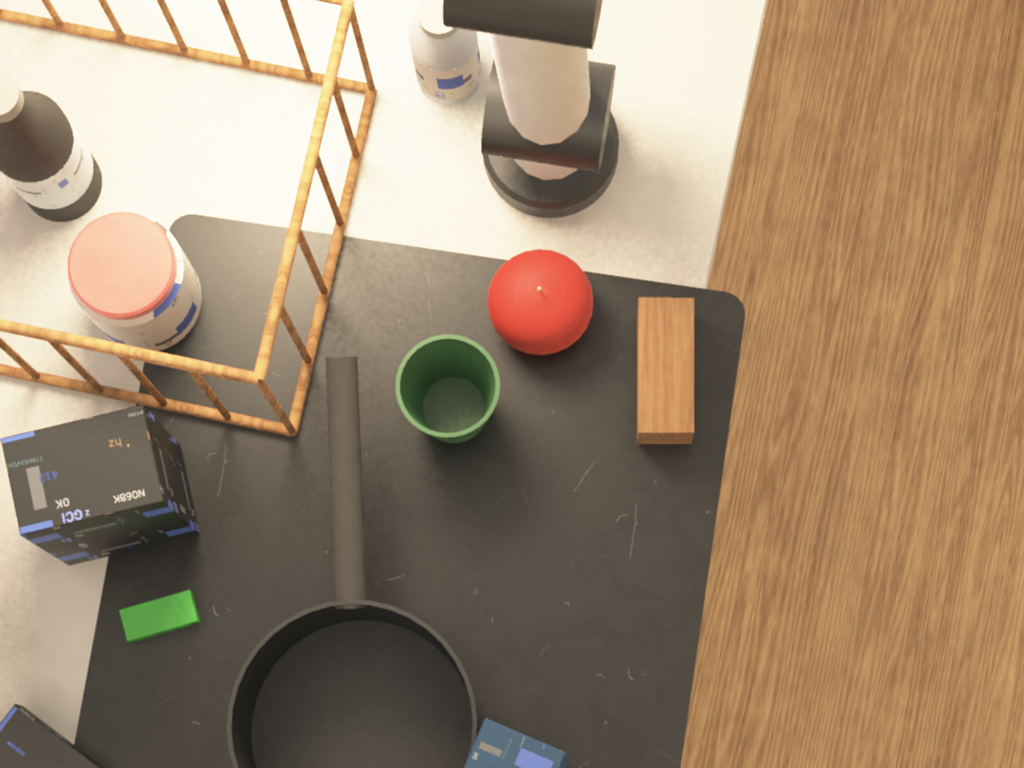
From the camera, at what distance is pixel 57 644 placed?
1940 mm

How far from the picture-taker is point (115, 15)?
2025 millimetres

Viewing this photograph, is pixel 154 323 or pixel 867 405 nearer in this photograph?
pixel 154 323

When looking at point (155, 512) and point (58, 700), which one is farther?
point (58, 700)

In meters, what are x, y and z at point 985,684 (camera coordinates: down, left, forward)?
(0.286, -0.451, 2.572)

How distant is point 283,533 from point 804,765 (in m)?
0.80

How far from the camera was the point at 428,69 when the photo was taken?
1.92 m

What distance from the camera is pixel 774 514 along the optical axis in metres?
2.61

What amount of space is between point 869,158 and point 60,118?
1048 mm

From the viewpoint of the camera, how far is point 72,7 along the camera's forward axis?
2027 mm

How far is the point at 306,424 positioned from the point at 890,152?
916 millimetres

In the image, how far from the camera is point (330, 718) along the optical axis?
6.303ft

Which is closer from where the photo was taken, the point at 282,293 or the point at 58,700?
the point at 282,293

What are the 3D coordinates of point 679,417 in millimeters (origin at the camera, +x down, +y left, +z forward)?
(24, -118, 1906)

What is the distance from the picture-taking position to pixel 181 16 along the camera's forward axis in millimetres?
2024

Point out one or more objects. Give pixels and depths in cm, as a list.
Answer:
- jar (134,281): 186.4 cm
- bottle (443,56): 189.8 cm

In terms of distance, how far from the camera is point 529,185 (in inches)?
77.04

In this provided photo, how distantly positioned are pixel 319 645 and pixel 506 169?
1.211ft
